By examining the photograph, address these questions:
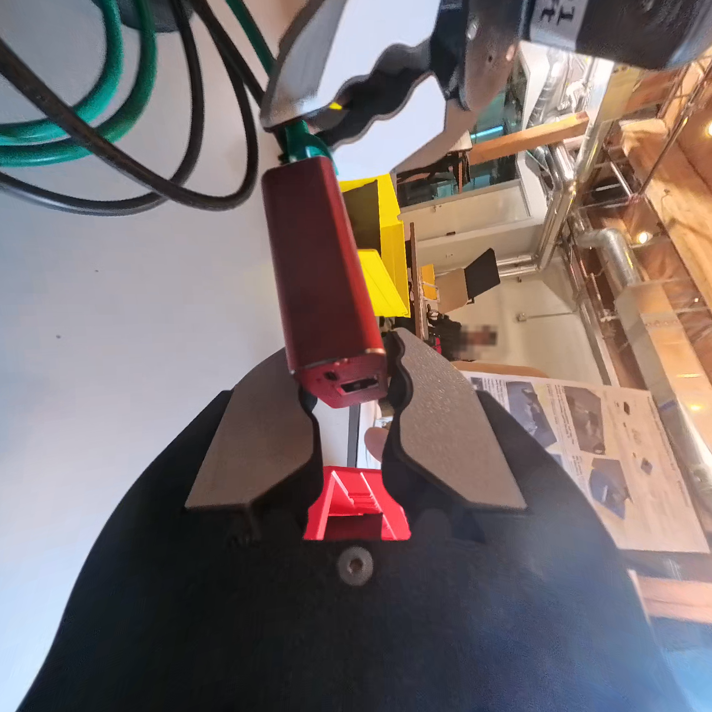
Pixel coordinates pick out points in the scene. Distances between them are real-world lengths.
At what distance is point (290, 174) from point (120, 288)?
0.13 m

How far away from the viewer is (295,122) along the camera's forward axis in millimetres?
112

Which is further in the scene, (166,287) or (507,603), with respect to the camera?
(166,287)

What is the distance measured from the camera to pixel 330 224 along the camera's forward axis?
0.08 m

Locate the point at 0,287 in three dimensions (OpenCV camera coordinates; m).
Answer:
(-0.142, -0.027, 0.119)

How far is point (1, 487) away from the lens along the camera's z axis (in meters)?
0.12

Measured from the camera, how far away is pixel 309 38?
0.10 metres

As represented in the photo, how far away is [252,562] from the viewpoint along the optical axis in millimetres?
50

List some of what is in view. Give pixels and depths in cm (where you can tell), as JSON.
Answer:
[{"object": "green cord", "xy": [304, 144]}, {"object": "switch", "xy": [319, 262], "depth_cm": 7.7}, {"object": "yellow bin", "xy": [385, 246]}]

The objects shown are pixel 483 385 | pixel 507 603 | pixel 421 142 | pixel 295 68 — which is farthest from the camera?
pixel 483 385

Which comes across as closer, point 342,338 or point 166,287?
point 342,338

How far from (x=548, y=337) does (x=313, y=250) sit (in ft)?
18.01

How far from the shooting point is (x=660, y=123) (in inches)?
133.70

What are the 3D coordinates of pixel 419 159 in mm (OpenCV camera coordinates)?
(34, -105, 160)

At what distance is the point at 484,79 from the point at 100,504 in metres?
0.29

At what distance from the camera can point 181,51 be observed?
8.76 inches

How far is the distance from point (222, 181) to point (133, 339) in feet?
0.53

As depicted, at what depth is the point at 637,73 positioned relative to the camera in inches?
112.62
